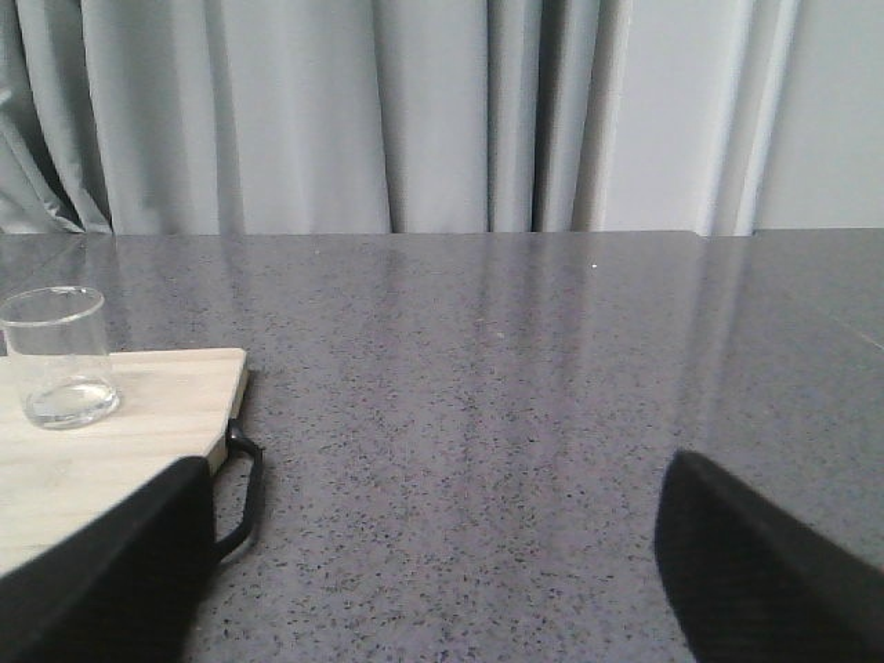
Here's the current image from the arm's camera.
Is the black handle less than 500 millimetres from where the fingers end? Return a boolean.
=> True
